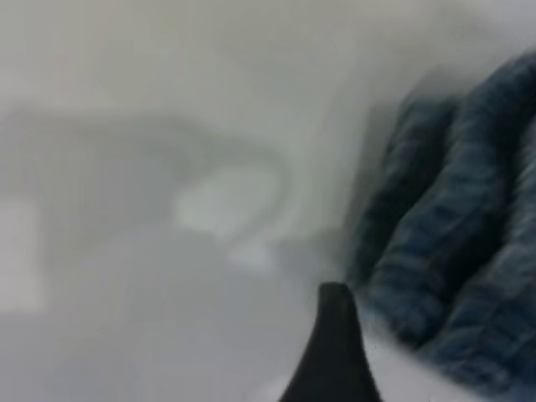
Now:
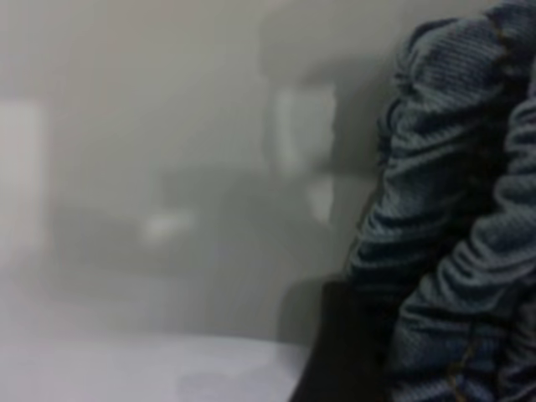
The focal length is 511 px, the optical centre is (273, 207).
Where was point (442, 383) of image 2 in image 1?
on the gripper
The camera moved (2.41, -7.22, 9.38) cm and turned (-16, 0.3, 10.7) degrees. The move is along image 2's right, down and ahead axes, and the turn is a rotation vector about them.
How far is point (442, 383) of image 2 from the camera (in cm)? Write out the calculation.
In image 1: it moves with the camera, so can't triangulate
Depth ≈ 8.5 cm
